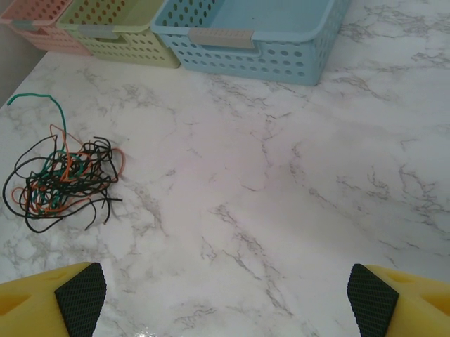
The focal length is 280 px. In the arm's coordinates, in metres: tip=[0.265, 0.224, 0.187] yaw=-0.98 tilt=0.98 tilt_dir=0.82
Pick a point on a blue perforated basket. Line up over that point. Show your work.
Blue perforated basket: at (269, 40)
Going straight down, the gripper lands at: (292, 301)
Offset right in the picture ≈ 0.014 m (measured in the arm's xy plane; from this camera angle, the point appears left of the landing spot)
Offset up in the picture ≈ 0.225 m
Picture right, in the arm's axes = (cos(yaw), sin(yaw)) = (cos(-0.98), sin(-0.98)) = (0.557, -0.830)
Picture up, in the arm's axes = (-sin(yaw), cos(yaw)) = (0.830, 0.557)
Move = offset right * picture right + offset up * picture up = 0.014 * (0.557, -0.830) + 0.225 * (0.830, 0.557) = (0.195, 0.114) m
Target = tip + move = (0.265, 0.224) + (0.195, 0.114) = (0.460, 0.338) m
Length of the move = sqrt(0.195^2 + 0.114^2) = 0.226 m
Lined up before moving (within 0.02 m)? 0.226 >= 0.02, so no
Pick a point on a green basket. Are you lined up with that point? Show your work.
Green basket: at (111, 27)
Going straight down, the gripper lands at: (292, 301)
Offset right in the picture ≈ -0.193 m
Offset up in the picture ≈ 0.334 m
Picture right, in the arm's axes = (cos(yaw), sin(yaw)) = (cos(-0.98), sin(-0.98)) = (0.557, -0.830)
Picture up, in the arm's axes = (-sin(yaw), cos(yaw)) = (0.830, 0.557)
Move = offset right * picture right + offset up * picture up = -0.193 * (0.557, -0.830) + 0.334 * (0.830, 0.557) = (0.170, 0.346) m
Target = tip + move = (0.265, 0.224) + (0.170, 0.346) = (0.435, 0.570) m
Length of the move = sqrt(0.170^2 + 0.346^2) = 0.386 m
Lined up (within 0.02 m)? 0.386 >= 0.02, so no
